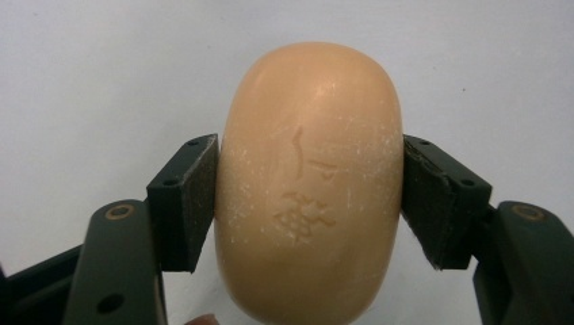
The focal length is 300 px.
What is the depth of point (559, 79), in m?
0.167
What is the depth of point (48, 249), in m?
0.151
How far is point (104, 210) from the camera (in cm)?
7.4
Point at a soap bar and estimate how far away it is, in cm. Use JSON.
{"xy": [309, 168], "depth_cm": 8.1}
